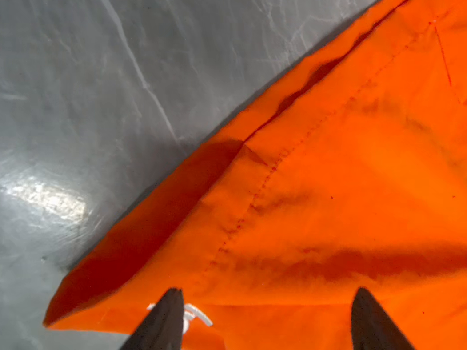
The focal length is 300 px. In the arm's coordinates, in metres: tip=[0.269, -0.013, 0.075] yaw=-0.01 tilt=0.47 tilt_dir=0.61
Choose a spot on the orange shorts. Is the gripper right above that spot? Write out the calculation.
Orange shorts: pixel (414, 166)
Spot straight below the gripper: (221, 226)
Error right in the image ≈ 0.124 m
Error up in the image ≈ 0.014 m
Image right, in the arm's axes = (cos(yaw), sin(yaw)) = (cos(-0.01), sin(-0.01)) = (1.000, -0.010)
Image up, in the arm's axes = (-sin(yaw), cos(yaw)) = (0.010, 1.000)
Move = error right * image right + error up * image up = 0.124 * (1.000, -0.010) + 0.014 * (0.010, 1.000) = (0.124, 0.013) m
Goal = tip + move = (0.269, -0.013) + (0.124, 0.013) = (0.393, 0.000) m
Length of the move = sqrt(0.124^2 + 0.013^2) = 0.125 m
Lined up (within 0.02 m)? 0.125 >= 0.02, so no
